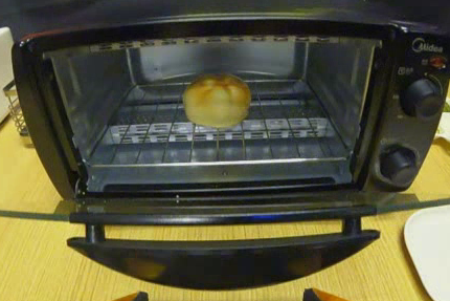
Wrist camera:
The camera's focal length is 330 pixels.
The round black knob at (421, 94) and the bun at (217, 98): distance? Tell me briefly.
approx 176 millimeters
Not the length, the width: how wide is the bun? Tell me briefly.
About 62 millimeters.
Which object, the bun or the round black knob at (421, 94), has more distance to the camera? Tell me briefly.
The bun is further away.
